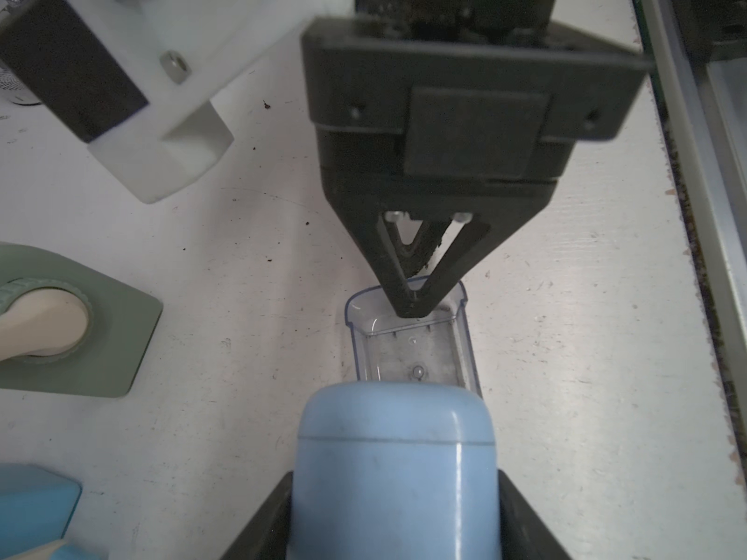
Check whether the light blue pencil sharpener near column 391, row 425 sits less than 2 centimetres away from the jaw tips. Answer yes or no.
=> No
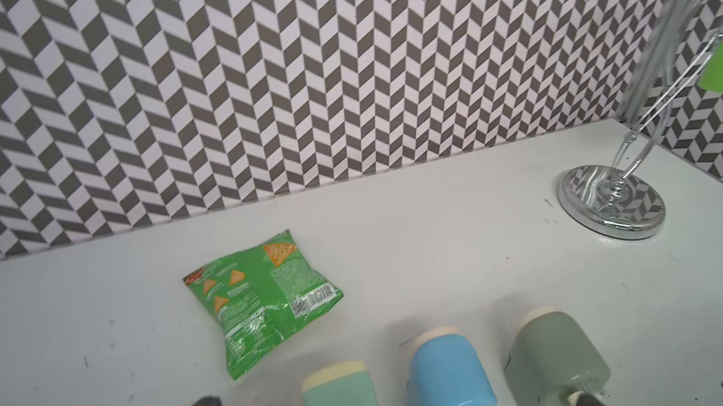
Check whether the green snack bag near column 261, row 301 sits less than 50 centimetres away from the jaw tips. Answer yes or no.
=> Yes
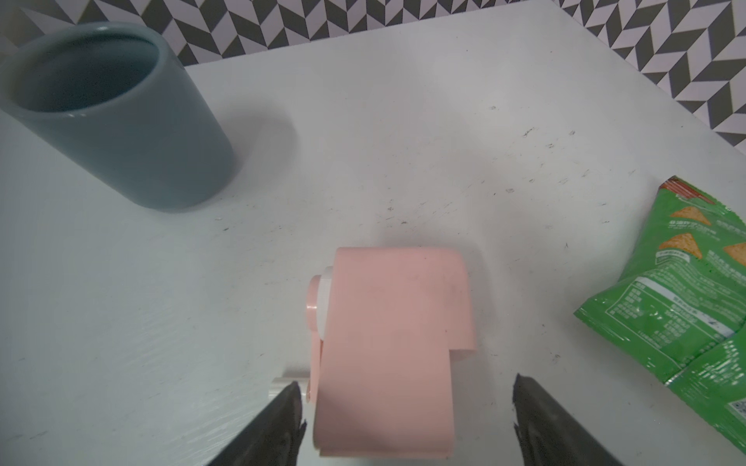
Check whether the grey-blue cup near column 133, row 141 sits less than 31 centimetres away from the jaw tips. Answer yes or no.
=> Yes
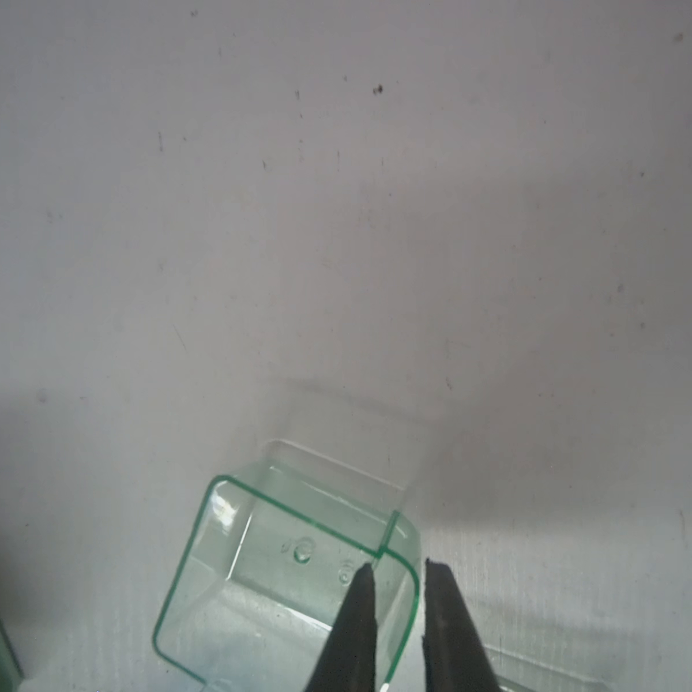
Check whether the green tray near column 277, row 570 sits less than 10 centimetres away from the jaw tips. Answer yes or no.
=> Yes
